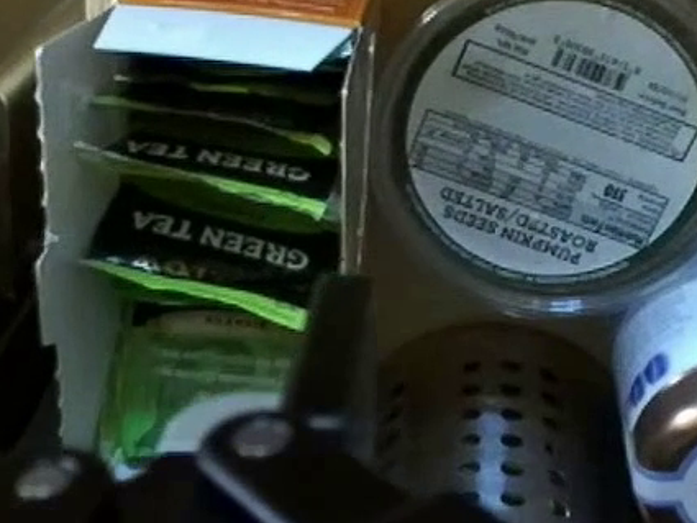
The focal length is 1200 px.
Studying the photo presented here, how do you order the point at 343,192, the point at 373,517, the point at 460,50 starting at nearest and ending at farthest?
the point at 373,517
the point at 343,192
the point at 460,50

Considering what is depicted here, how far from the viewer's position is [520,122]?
36.5 cm

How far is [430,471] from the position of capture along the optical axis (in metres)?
0.406

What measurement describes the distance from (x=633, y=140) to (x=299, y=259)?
0.111 meters

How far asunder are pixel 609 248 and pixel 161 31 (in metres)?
0.160

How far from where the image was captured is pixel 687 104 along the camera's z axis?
1.170 feet

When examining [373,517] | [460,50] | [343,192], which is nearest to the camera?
[373,517]

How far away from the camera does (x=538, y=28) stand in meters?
0.350

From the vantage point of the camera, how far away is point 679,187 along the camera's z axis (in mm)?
370

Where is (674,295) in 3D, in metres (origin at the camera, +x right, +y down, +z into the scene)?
(0.103, 0.011, 0.372)

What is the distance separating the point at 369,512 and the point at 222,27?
0.742 feet

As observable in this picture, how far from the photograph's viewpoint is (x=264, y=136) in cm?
32.4

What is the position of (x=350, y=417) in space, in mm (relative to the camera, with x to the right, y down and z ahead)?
(0, 17, 130)

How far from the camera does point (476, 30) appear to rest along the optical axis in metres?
0.352

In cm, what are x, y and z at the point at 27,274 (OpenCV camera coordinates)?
(-10.2, 0.4, 39.8)

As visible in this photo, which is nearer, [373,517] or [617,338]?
[373,517]

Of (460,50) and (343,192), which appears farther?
(460,50)

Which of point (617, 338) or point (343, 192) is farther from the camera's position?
point (617, 338)

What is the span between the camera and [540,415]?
16.80 inches

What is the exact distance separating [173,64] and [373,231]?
145 mm

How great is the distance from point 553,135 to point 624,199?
3.2cm

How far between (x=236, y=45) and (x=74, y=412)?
116mm

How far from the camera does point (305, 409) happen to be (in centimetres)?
12.6
